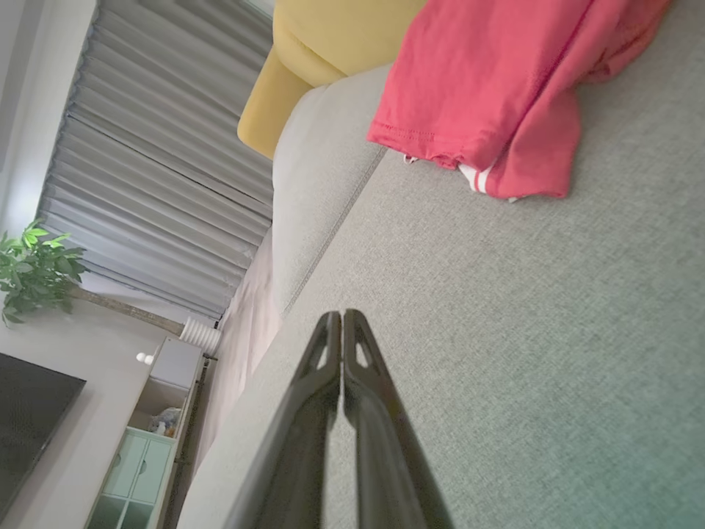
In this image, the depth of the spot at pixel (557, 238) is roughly 16.4 centimetres.
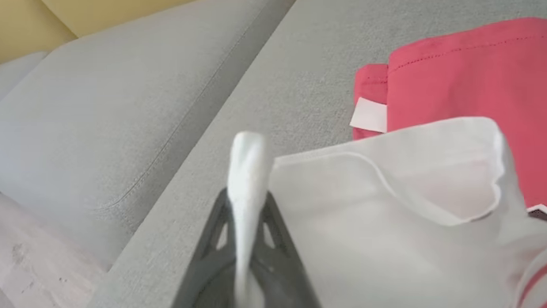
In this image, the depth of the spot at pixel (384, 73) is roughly 30.4 centimetres.
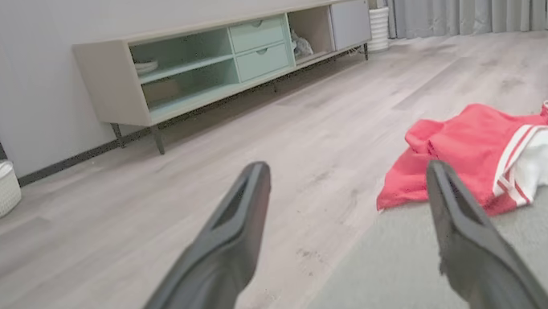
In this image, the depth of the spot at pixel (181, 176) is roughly 156.2 centimetres.
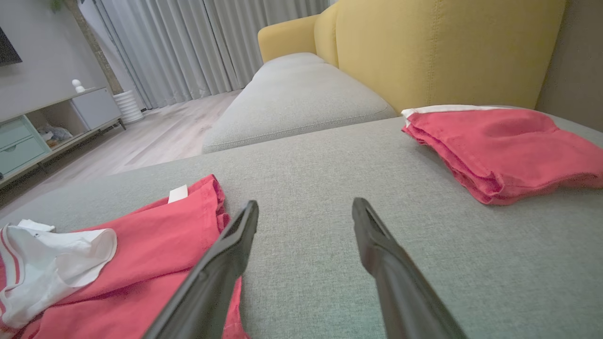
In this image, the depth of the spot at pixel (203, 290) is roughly 6.6 centimetres.
